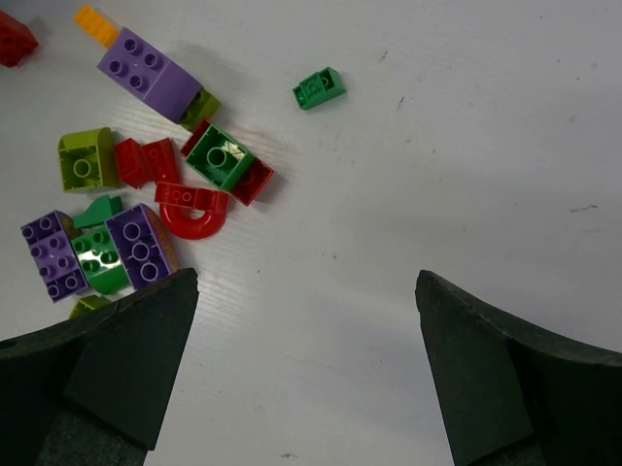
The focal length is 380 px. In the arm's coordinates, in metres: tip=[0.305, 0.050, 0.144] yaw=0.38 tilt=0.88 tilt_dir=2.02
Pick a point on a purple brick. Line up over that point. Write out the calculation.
Purple brick: pixel (132, 62)
Where the gripper would land: (330, 256)
Offset right in the image ≈ -0.119 m
Offset up in the image ≈ 0.124 m
Image right, in the arm's axes = (cos(yaw), sin(yaw)) = (cos(0.38), sin(0.38)) = (0.929, 0.371)
Image up, in the arm's axes = (-sin(yaw), cos(yaw)) = (-0.371, 0.929)
Move = offset right · image right + offset up · image up = -0.119 · (0.929, 0.371) + 0.124 · (-0.371, 0.929) = (-0.157, 0.071) m
Goal = tip + move = (0.305, 0.050) + (-0.157, 0.071) = (0.148, 0.121) m
Distance to move = √((-0.157)² + 0.071²) = 0.172 m
Lined up to begin with (within 0.02 m)? 0.172 ≥ 0.02, so no
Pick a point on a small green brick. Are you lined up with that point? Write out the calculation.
Small green brick: pixel (323, 86)
Where the gripper would land: (330, 256)
Offset right in the image ≈ -0.003 m
Offset up in the image ≈ 0.119 m
Image right, in the arm's axes = (cos(yaw), sin(yaw)) = (cos(0.38), sin(0.38)) = (0.929, 0.371)
Image up, in the arm's axes = (-sin(yaw), cos(yaw)) = (-0.371, 0.929)
Move = offset right · image right + offset up · image up = -0.003 · (0.929, 0.371) + 0.119 · (-0.371, 0.929) = (-0.047, 0.109) m
Goal = tip + move = (0.305, 0.050) + (-0.047, 0.109) = (0.258, 0.159) m
Distance to move = √((-0.047)² + 0.109²) = 0.119 m
Lined up (within 0.02 m)? 0.119 ≥ 0.02, so no
